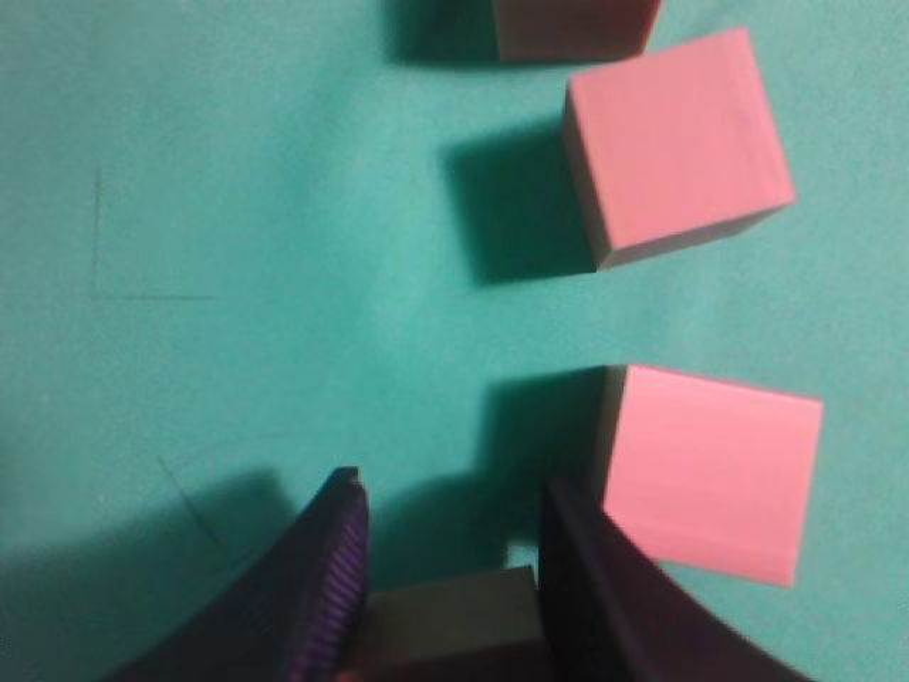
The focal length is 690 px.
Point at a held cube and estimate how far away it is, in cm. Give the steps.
Position in the image: (453, 628)
Edge pixels: (362, 623), (540, 623)
Size in the image = 540 − 362 = 178 px
Physical size ≈ 2.8 cm
Distance from the camera = focal length × physical size ÷ size in the image = 690 × 2.8 ÷ 178 = 10.9 cm
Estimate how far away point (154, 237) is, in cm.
15.3
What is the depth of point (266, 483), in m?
0.15
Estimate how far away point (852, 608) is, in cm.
13.5
